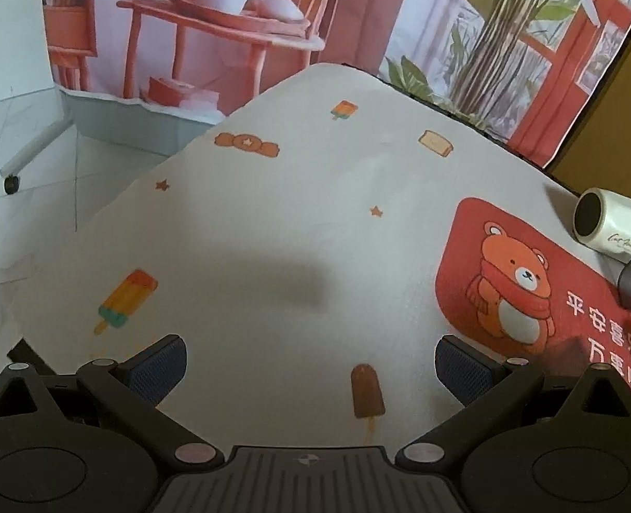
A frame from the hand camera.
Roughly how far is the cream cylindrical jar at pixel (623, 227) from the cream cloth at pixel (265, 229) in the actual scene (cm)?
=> 39.6
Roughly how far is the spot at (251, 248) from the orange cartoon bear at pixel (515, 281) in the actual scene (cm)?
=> 23.6
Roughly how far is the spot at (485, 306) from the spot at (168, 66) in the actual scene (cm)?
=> 77.5
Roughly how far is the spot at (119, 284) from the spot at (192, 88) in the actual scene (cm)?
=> 66.4
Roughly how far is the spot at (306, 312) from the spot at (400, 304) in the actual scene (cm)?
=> 7.2
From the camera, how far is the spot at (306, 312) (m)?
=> 0.256
